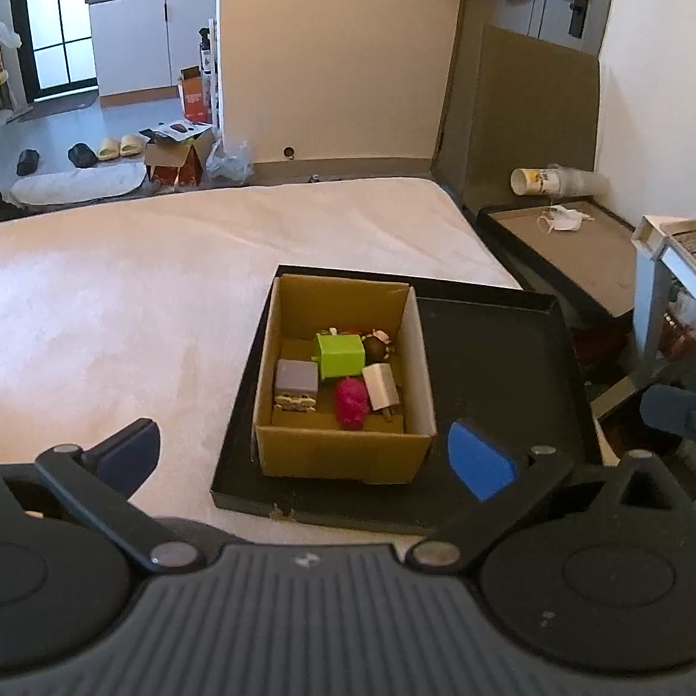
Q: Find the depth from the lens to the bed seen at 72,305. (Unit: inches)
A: 23.4 inches.
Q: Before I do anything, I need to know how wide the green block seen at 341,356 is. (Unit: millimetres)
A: Just about 53 millimetres.
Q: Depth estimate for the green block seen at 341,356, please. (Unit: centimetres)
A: 47.0 centimetres, roughly.
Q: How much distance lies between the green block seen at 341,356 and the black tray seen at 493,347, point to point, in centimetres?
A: About 23.0 centimetres, straight-line.
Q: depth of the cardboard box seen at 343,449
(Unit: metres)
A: Close to 0.368 metres.
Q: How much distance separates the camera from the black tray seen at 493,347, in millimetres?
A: That's 559 millimetres.
